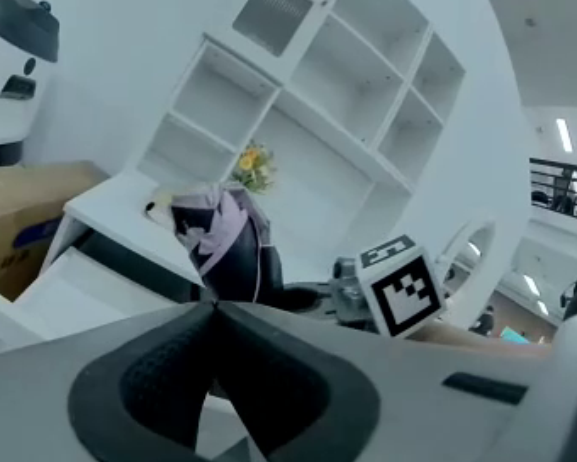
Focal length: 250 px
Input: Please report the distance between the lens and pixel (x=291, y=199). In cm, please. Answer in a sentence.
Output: Pixel (x=291, y=199) appears at a camera distance of 118.7 centimeters.
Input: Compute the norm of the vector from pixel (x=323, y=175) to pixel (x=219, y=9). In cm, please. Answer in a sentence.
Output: A string stretched from pixel (x=323, y=175) to pixel (x=219, y=9) would measure 82.6 centimeters.
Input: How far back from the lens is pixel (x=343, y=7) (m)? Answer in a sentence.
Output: The distance from the camera to pixel (x=343, y=7) is 0.948 meters.
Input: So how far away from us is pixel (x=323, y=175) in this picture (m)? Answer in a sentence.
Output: Pixel (x=323, y=175) has a depth from the camera of 1.209 meters.
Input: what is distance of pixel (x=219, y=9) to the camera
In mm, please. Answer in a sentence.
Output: Pixel (x=219, y=9) sits 596 millimeters from the camera.
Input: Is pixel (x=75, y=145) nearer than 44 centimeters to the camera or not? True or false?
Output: False
